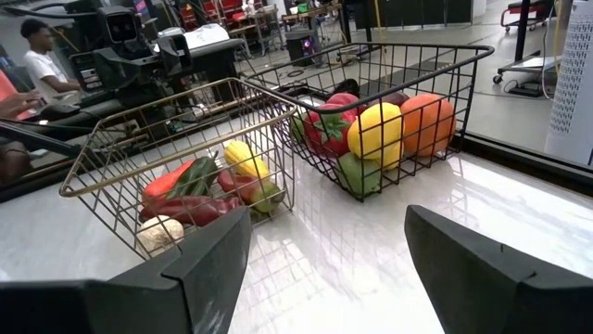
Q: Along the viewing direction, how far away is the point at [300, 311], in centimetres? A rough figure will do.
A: Close to 24 cm.
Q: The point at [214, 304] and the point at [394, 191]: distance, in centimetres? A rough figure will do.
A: About 31 cm apart.
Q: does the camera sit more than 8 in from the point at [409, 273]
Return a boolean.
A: true
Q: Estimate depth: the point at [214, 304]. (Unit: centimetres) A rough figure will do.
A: About 7 cm from the camera.
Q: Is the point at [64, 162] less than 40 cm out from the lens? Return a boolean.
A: false
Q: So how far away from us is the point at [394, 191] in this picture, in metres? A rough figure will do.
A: About 0.35 m.
